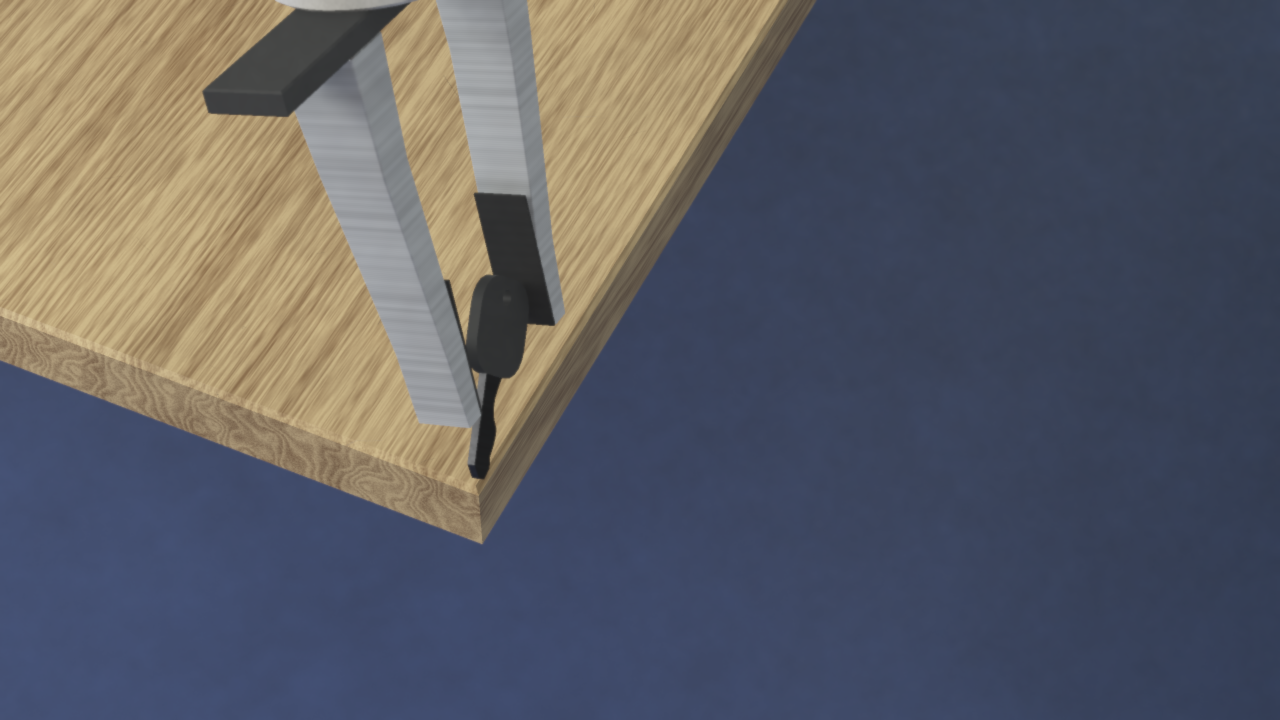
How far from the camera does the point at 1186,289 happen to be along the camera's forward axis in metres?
1.80

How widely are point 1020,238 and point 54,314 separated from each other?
3.360 feet

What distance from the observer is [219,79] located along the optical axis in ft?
1.90

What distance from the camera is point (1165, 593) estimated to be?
1.64 metres

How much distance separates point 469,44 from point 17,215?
12.63 inches

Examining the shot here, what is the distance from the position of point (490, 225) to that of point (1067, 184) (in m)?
1.22

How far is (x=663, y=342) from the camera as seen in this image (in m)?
1.77

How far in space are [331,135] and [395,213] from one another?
0.075 feet

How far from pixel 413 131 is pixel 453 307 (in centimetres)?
32.2

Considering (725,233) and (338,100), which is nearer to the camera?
(338,100)

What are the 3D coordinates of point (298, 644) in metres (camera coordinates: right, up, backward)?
(-0.200, -0.166, -1.621)

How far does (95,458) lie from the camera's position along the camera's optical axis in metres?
1.71

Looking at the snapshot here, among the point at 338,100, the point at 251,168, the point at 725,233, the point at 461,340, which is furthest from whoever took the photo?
the point at 725,233

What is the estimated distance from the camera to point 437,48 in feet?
3.22

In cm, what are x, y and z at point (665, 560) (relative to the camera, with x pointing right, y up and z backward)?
(1.5, -12.0, -165.9)

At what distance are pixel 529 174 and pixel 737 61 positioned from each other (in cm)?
32.0

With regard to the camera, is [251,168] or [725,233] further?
[725,233]

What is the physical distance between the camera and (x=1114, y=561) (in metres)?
1.66

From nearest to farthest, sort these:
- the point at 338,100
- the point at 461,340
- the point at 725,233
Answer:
the point at 338,100, the point at 461,340, the point at 725,233

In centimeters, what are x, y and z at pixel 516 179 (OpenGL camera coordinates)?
(-3.0, 4.4, -67.1)

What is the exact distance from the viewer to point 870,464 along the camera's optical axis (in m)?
1.71

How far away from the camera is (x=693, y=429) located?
1723 millimetres

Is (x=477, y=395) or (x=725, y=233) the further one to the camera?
(x=725, y=233)
